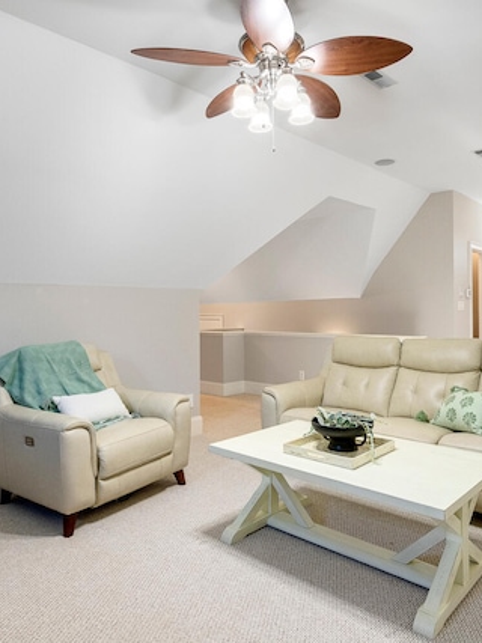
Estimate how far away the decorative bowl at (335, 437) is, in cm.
221.3
